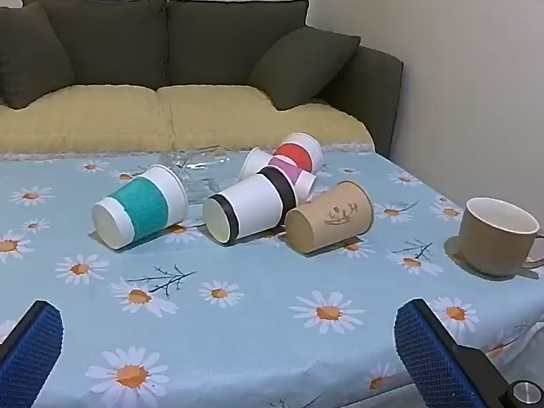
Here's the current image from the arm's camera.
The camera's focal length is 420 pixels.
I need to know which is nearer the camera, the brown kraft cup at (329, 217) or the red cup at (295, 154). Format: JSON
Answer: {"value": "brown kraft cup"}
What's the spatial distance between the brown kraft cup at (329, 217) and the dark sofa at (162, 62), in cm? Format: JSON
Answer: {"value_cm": 120.2}
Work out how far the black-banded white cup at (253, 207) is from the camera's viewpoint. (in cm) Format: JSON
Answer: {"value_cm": 46.3}
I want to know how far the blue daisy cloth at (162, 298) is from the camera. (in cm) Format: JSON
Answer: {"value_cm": 37.4}
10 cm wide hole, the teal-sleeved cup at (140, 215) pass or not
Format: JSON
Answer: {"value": true}
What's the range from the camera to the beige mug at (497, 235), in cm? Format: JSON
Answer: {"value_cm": 39.5}
